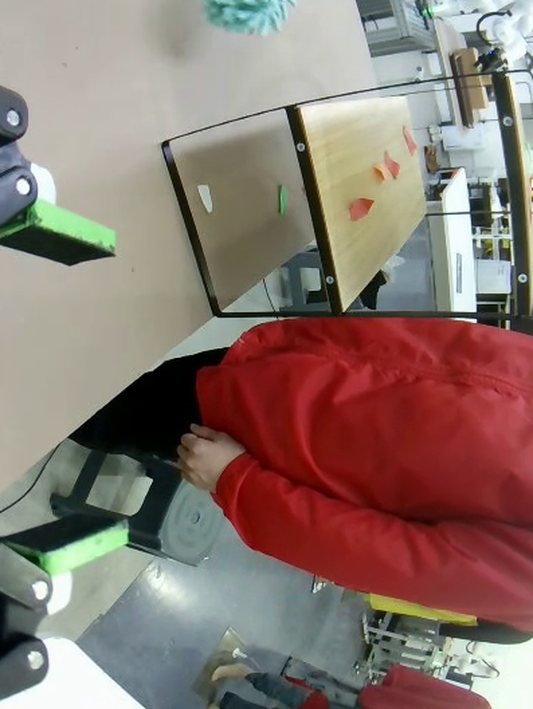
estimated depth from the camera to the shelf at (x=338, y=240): 46.1 centimeters.
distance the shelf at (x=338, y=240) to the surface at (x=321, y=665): 387.7 centimeters.
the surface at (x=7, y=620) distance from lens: 8.0 centimeters.
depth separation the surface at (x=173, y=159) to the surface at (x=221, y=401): 14.0 centimeters.
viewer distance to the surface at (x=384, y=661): 423.9 centimeters.
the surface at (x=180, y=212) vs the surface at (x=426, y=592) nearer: The surface at (x=426, y=592).
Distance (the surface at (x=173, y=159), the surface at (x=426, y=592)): 51.6 centimeters.
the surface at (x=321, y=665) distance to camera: 330.7 centimeters.
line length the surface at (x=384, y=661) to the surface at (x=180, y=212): 519.9 centimeters.
